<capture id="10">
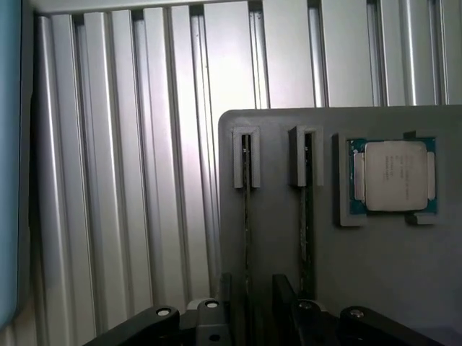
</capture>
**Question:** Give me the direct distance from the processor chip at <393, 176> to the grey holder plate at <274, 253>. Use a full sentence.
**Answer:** The processor chip at <393, 176> and the grey holder plate at <274, 253> sit about 8.6 cm from each other.

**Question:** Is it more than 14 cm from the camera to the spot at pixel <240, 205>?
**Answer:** Yes

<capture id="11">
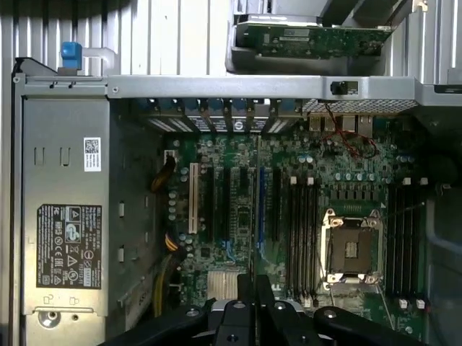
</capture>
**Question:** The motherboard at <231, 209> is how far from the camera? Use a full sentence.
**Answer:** The camera sees the motherboard at <231, 209> at a depth of 36.1 cm.

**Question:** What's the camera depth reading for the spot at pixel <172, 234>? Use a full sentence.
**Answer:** The spot at pixel <172, 234> is at a depth of 34.1 cm.

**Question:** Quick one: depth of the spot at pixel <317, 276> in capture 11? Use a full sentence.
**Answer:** From the lens, the spot at pixel <317, 276> in capture 11 is about 35.7 cm away.

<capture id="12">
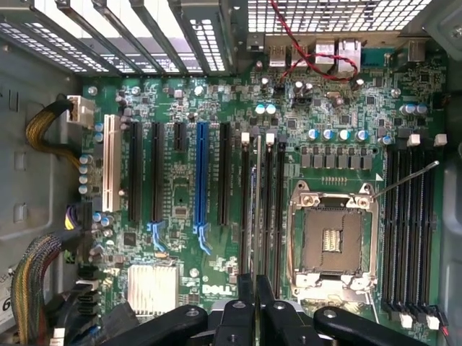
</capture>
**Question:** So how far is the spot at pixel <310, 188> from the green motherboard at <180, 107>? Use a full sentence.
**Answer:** The estimated distance from the green motherboard at <180, 107> to the spot at pixel <310, 188> is 13.8 cm.

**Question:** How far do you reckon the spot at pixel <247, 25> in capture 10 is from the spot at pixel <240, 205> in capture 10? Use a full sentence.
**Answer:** Going straight from the spot at pixel <247, 25> in capture 10 to the spot at pixel <240, 205> in capture 10 covers 12.3 cm.

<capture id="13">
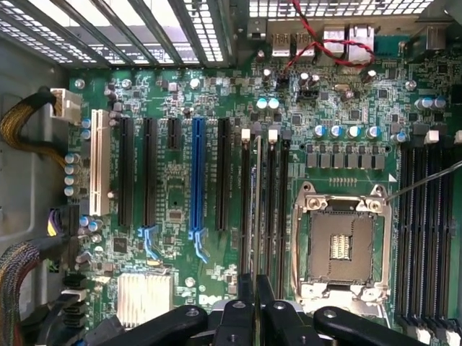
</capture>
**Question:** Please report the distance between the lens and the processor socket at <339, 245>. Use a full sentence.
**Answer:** Looking through the camera, the processor socket at <339, 245> is about 22.8 cm away.

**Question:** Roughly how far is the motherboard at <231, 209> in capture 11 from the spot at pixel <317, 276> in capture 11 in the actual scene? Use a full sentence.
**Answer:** Taking depth into account, the motherboard at <231, 209> in capture 11 and the spot at pixel <317, 276> in capture 11 are 13.8 cm apart.

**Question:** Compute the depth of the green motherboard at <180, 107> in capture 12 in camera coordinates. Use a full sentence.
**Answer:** Judging by eye, the green motherboard at <180, 107> in capture 12 is 25.9 cm from the camera.

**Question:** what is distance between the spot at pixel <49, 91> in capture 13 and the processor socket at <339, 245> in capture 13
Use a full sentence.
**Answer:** Measured in 3D, the distance from the spot at pixel <49, 91> in capture 13 to the processor socket at <339, 245> in capture 13 is 26.8 cm.

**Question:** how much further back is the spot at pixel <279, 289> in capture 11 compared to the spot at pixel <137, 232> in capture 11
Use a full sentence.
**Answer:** Relative to the camera, the spot at pixel <279, 289> in capture 11 is deeper than the spot at pixel <137, 232> in capture 11 by 8.1 cm.

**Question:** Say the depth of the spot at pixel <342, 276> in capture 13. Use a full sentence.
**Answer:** The z-distance from the camera to the spot at pixel <342, 276> in capture 13 is 22.7 cm.

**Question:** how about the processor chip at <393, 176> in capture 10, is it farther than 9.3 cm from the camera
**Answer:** Yes

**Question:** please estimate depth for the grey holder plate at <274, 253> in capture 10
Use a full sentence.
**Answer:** Judging by eye, the grey holder plate at <274, 253> in capture 10 is 18.3 cm from the camera.

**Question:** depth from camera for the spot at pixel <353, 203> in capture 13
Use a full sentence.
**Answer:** The distance between the lens and the spot at pixel <353, 203> in capture 13 is 22.6 cm.

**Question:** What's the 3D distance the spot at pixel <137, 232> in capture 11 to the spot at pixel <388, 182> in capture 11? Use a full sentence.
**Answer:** From the spot at pixel <137, 232> in capture 11 to the spot at pixel <388, 182> in capture 11 it is 29.8 cm.

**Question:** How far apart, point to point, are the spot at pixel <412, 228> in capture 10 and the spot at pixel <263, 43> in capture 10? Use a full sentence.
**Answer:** The distance separating the spot at pixel <412, 228> in capture 10 and the spot at pixel <263, 43> in capture 10 is roughly 15.7 cm.

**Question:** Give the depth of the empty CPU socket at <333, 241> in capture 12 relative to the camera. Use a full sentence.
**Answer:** Judging by eye, the empty CPU socket at <333, 241> in capture 12 is 24.9 cm from the camera.

